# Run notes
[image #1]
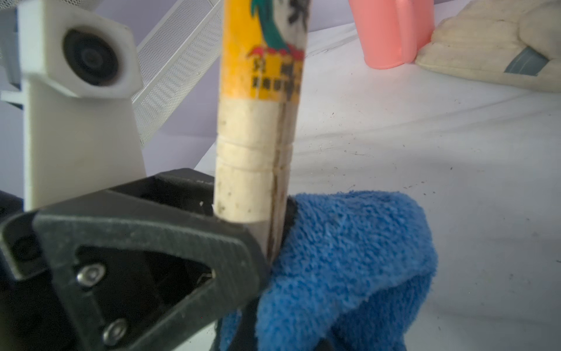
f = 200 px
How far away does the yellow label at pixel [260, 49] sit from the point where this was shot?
around 4.6 centimeters
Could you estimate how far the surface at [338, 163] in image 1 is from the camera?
around 26.6 centimeters
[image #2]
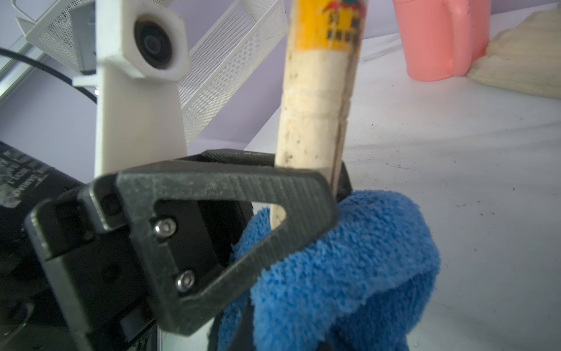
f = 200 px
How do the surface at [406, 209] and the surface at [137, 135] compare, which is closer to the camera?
the surface at [406, 209]
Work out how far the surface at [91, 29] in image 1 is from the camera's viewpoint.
around 8.1 centimeters
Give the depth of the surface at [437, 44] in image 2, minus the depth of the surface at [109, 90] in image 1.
16.1 centimeters
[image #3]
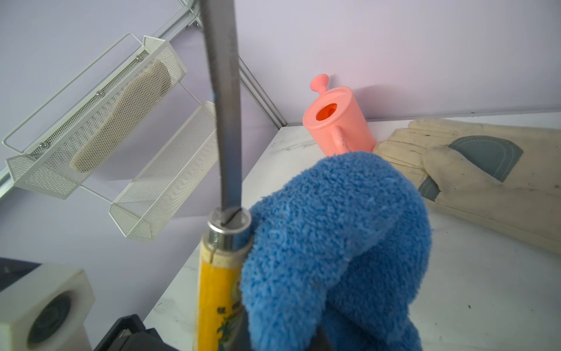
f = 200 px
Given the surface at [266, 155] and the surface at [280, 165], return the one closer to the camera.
the surface at [280, 165]
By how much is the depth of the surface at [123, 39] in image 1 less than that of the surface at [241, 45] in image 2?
26.3 centimeters
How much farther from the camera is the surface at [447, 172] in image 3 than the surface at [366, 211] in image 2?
18.6 centimeters
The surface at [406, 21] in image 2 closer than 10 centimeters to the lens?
no
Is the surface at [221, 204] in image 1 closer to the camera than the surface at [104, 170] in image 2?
yes
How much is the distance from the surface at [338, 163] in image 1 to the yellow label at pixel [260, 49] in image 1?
around 23.7 centimeters
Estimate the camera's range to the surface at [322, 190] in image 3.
around 6.6 centimeters
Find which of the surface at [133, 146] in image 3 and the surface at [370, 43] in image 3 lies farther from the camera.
the surface at [133, 146] in image 3
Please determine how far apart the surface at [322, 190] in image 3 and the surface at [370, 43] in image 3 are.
around 37.1 centimeters
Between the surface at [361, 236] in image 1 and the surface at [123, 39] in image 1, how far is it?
around 12.6 centimeters
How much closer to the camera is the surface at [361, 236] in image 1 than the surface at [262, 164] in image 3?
55.6 centimeters
